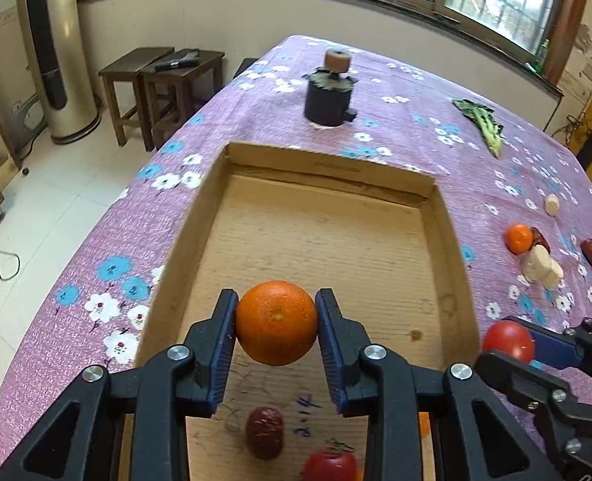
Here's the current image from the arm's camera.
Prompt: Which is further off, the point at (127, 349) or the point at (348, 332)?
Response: The point at (127, 349).

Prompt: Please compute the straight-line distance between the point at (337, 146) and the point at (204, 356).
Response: Around 11.6 inches.

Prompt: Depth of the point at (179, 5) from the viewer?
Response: Around 39.9 inches.

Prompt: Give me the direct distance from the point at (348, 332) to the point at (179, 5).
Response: Around 63.6 inches.

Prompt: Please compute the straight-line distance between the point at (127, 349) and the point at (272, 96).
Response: Around 13.8 inches.

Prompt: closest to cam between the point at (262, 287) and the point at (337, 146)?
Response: The point at (262, 287).

